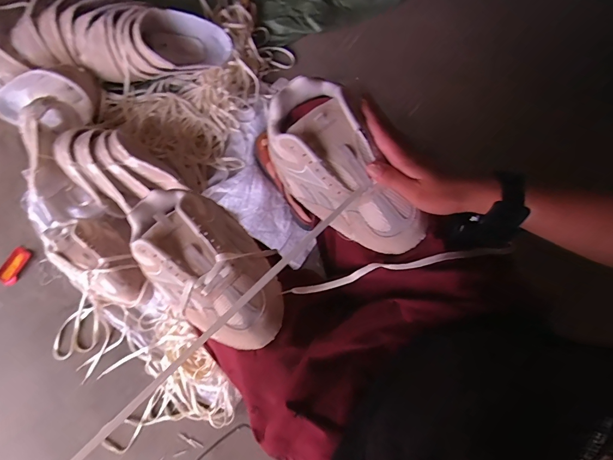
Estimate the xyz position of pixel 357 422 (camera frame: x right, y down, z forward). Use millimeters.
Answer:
(60, 230, 435)

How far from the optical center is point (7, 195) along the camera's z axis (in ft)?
2.995

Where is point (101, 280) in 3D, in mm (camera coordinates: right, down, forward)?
(-489, 121, 834)

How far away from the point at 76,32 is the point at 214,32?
339 mm

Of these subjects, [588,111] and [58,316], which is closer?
[58,316]

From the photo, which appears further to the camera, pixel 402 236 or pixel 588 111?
pixel 588 111

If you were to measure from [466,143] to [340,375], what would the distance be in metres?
1.110

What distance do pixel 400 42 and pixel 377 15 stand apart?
0.112 m

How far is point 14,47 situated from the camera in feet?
2.847

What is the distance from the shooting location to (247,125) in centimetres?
98.4

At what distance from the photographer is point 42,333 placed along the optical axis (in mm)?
865

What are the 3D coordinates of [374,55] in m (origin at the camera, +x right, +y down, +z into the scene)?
(0.209, -0.544, 1.145)

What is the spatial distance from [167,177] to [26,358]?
0.572m

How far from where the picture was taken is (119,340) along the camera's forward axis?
34.02 inches

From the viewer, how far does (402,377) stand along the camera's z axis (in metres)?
0.458

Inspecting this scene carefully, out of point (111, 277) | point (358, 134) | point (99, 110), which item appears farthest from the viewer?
point (99, 110)

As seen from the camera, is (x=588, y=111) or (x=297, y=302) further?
(x=588, y=111)

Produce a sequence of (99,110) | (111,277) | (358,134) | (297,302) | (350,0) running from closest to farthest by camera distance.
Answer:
1. (358,134)
2. (297,302)
3. (111,277)
4. (99,110)
5. (350,0)

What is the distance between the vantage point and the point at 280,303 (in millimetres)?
452

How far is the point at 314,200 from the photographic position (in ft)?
1.544

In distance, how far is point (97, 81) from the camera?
91.8 centimetres

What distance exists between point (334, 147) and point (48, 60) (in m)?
0.899

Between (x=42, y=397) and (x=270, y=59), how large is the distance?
1.065 metres
